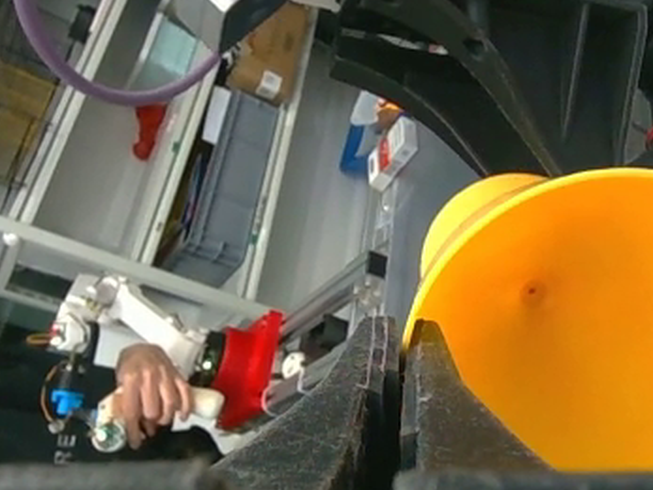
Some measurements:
[request] The surface at column 162, row 202 is it farther from camera than the surface at column 350, row 408? Reply YES or NO.
[reply] YES
[request] The surface at column 149, row 136 is it farther from camera than the surface at column 162, row 255? Reply YES or NO.
[reply] YES
[request] The surface at column 2, row 451 is it farther from camera than the surface at column 256, row 294? Reply YES or NO.
[reply] NO
[request] How far does the surface at column 350, row 408 sit from the surface at column 2, row 451 in meters? No need to be exact. Reply in plain English.
[reply] About 1.2 m.
[request] what is distance of the surface at column 106, row 253 to the camera
In meters, please. No need to be exact. Reply in plain English.
[reply] About 2.1 m from the camera.
